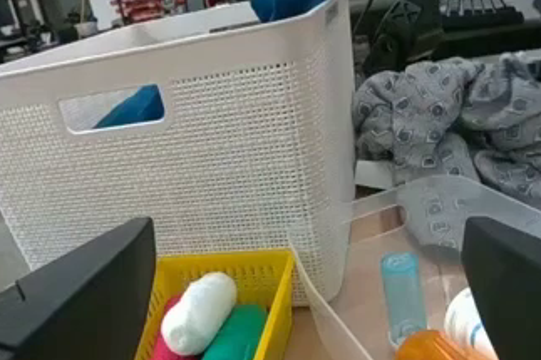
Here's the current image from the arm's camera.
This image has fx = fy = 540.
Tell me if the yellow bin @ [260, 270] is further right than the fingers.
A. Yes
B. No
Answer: B. No
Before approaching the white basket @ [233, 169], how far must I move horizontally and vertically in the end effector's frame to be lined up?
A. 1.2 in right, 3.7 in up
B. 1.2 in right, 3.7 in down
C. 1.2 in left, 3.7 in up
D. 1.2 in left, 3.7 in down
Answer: D. 1.2 in left, 3.7 in down
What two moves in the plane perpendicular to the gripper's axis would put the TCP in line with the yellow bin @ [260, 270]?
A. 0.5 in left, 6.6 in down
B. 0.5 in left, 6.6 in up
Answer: A. 0.5 in left, 6.6 in down
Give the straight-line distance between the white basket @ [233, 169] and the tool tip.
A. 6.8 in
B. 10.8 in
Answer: B. 10.8 in
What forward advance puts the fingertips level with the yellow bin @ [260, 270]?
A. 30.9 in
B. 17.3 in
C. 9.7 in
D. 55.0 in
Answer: C. 9.7 in
